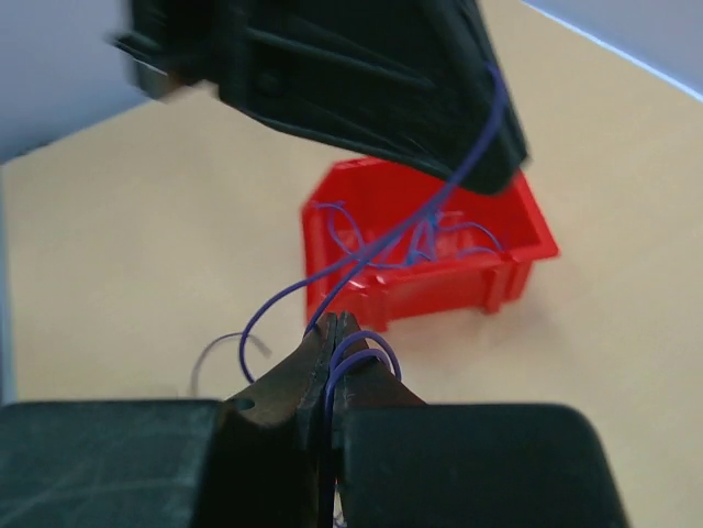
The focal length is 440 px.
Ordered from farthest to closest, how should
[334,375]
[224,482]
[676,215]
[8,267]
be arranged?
1. [8,267]
2. [676,215]
3. [334,375]
4. [224,482]

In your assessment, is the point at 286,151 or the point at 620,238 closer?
the point at 620,238

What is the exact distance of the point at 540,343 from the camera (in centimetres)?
32.6

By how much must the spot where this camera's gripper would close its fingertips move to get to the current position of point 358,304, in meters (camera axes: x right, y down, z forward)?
(0.009, 0.007, 0.154)

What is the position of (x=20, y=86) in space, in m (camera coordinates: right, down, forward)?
(-0.416, -0.225, 0.535)

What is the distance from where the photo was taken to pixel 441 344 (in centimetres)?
33.5

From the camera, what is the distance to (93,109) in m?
0.593

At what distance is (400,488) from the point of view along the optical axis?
3.0cm

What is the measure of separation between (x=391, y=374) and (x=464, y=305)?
0.844 feet

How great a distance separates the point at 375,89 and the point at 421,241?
257mm

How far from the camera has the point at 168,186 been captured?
468 millimetres

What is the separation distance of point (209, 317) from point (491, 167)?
31.1 cm

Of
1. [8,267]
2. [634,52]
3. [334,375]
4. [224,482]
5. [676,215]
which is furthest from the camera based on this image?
[634,52]

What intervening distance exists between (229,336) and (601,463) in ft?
1.163

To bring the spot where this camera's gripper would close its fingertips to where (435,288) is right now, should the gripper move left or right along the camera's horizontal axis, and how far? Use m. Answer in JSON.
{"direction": "right", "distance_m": 0.062}

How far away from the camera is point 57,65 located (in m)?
0.538

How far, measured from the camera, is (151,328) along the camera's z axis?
14.79 inches

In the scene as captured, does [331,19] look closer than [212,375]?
Yes

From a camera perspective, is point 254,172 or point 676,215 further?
point 254,172

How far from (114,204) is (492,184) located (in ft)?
1.492

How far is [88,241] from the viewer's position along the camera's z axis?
44.0cm

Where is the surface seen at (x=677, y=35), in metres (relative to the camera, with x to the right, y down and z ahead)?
(0.334, -0.238, 0.444)

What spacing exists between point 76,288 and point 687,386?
51.1 cm

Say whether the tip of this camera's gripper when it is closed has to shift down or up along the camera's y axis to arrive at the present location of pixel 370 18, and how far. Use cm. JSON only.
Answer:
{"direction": "up", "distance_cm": 7.9}

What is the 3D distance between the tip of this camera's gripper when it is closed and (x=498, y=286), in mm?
187

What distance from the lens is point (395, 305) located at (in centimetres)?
32.0

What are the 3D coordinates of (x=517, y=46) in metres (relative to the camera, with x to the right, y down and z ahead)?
(0.200, -0.268, 0.524)
